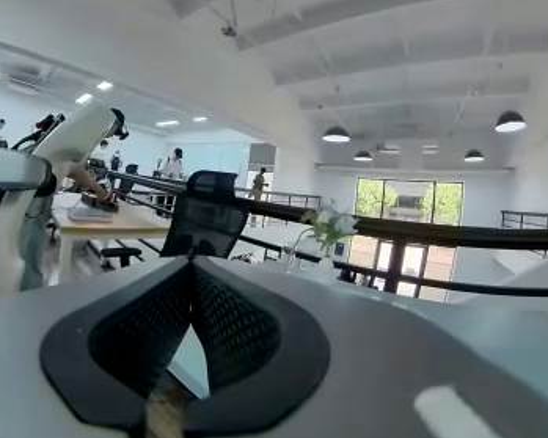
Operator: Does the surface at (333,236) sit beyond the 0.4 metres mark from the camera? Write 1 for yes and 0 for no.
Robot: 1
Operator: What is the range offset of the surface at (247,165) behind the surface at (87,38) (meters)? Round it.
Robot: 4.1
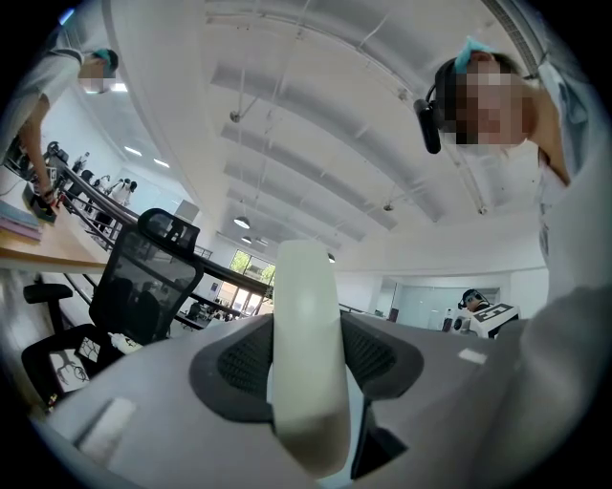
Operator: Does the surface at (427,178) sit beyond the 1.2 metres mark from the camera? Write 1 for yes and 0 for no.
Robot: 1
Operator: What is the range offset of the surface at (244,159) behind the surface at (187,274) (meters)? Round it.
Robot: 3.0
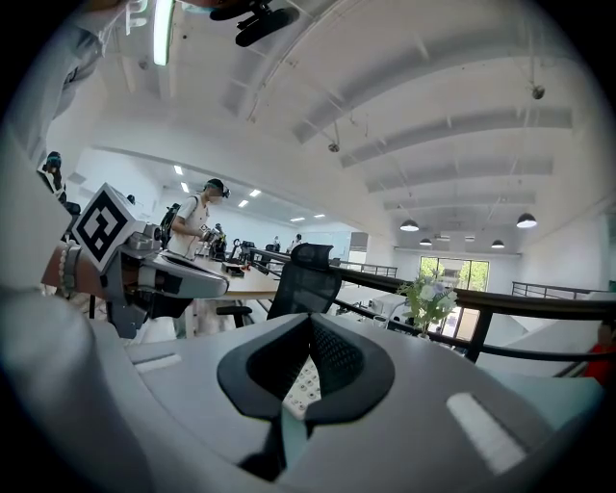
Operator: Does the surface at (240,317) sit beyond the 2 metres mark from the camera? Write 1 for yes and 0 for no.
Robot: 0
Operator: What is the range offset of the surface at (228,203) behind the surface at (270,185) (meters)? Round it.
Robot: 2.2
